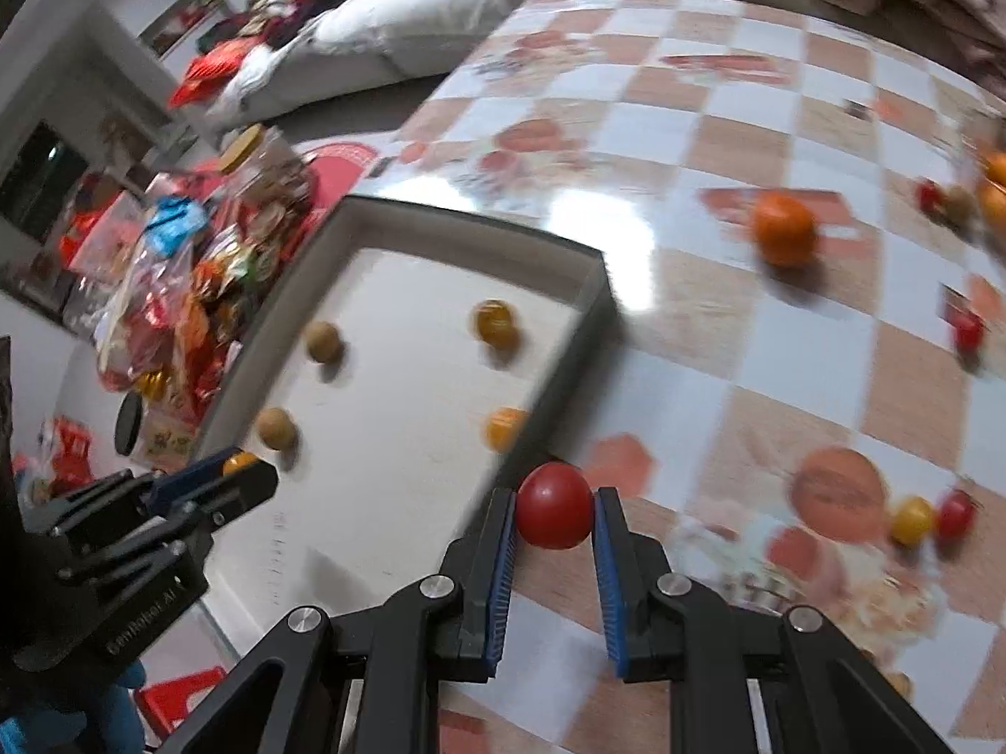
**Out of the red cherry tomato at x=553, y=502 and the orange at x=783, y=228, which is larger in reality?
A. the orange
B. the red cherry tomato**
A.

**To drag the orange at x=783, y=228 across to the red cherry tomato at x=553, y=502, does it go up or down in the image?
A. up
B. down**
B.

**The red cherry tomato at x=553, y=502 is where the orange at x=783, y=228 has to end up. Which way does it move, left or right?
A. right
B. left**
B.

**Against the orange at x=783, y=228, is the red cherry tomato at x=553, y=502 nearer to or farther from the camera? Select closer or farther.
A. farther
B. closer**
B.

